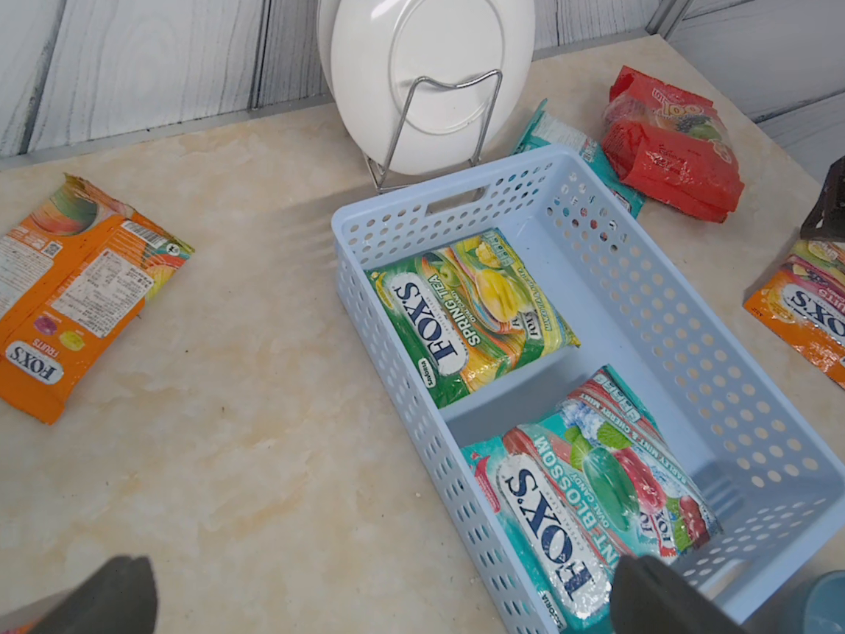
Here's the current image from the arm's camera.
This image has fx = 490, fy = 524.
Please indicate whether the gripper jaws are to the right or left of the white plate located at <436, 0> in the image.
left

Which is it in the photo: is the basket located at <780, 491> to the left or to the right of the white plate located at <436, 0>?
right

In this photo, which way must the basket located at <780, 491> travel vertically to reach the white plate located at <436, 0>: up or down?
up

